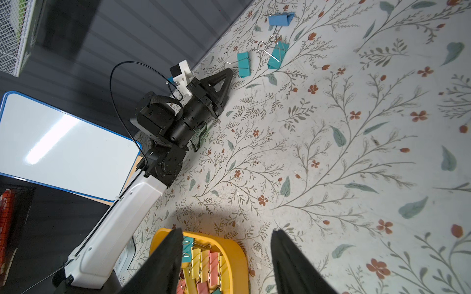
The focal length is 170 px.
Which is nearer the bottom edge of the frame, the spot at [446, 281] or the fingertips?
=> The spot at [446, 281] is closer to the bottom edge than the fingertips.
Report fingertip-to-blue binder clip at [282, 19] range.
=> 415 millimetres from the fingertips.
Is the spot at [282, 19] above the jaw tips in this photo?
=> Yes.
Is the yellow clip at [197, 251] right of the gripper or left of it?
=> Confirmed: left.
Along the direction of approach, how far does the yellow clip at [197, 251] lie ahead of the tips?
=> 159 millimetres more.
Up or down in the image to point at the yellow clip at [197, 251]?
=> Down from the camera's view.
